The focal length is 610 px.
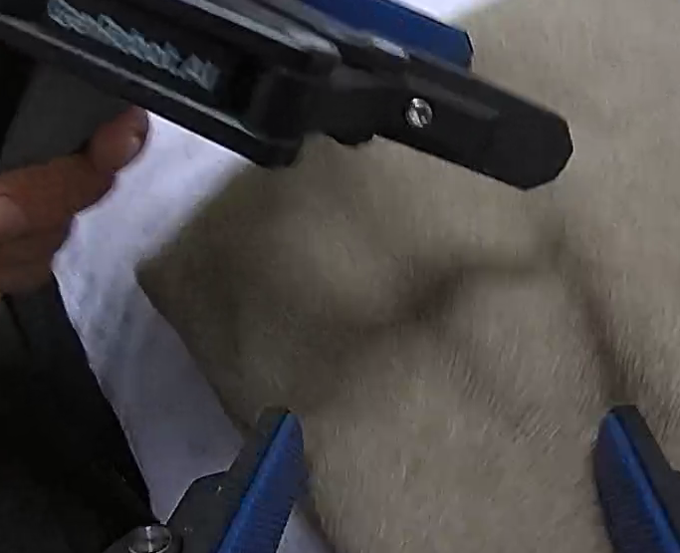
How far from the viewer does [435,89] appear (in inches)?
4.31

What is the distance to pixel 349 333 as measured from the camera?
15.5 centimetres

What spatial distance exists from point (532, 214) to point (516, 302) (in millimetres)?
28

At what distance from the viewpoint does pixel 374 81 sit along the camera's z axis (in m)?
0.103

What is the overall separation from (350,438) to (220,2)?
0.319 ft

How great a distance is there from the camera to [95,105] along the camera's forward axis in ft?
0.446

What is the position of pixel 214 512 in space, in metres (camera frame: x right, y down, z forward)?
(-0.020, 0.036, 0.088)

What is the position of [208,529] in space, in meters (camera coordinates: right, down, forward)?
(-0.021, 0.037, 0.084)

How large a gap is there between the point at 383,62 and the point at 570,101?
0.340ft

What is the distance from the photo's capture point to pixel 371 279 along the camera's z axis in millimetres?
161

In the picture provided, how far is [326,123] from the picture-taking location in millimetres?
98

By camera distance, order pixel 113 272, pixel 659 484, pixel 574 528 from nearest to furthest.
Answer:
1. pixel 659 484
2. pixel 574 528
3. pixel 113 272

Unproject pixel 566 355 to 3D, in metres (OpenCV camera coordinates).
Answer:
(0.049, 0.018, 0.128)

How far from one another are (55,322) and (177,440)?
0.154 metres

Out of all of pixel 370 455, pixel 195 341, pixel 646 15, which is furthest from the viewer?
pixel 646 15

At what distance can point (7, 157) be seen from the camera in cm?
13.7

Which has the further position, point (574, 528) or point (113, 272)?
point (113, 272)

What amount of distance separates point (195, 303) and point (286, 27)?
0.108 m

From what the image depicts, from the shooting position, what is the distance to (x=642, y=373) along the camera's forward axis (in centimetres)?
11.6

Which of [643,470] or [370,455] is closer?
[643,470]

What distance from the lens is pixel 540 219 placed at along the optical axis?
0.499 ft

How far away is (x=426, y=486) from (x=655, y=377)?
54mm

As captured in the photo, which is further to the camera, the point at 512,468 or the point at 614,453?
the point at 512,468
